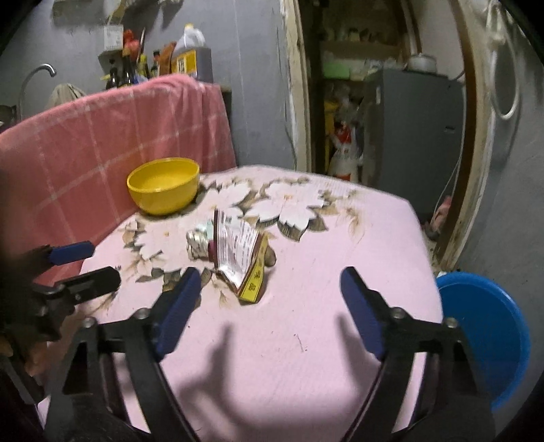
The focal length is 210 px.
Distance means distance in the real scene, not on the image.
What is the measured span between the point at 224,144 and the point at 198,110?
15.6 centimetres

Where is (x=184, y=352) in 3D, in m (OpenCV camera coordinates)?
(-0.064, 0.104, 0.126)

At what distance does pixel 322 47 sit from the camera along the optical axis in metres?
1.340

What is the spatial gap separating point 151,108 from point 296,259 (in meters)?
0.395

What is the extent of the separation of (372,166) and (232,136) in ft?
2.786

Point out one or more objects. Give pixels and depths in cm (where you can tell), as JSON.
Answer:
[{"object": "crumpled silvery wrapper", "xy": [197, 243], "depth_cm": 21.7}, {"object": "blue tub", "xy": [490, 340]}, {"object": "worktop", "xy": [306, 357], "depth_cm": 11.8}, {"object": "pink checked towel", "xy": [102, 136], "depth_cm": 24.8}, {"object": "flattened snack packet", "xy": [238, 258], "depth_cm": 17.6}, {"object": "yellow bowl", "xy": [163, 187]}]

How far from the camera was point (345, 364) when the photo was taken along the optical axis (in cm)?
10.8

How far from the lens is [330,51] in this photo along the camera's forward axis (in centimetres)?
134.6

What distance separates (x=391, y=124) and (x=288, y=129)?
55.5 cm

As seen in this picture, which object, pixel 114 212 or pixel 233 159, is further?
pixel 233 159

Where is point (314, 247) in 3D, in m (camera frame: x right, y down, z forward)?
(0.050, 0.033, 0.218)

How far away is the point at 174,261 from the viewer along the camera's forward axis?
0.224 meters

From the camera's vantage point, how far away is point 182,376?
4.26 inches

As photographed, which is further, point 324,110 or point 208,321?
point 324,110

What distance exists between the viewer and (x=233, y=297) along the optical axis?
0.175 m

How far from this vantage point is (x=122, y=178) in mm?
310

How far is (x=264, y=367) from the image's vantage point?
116mm

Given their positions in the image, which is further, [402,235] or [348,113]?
[348,113]
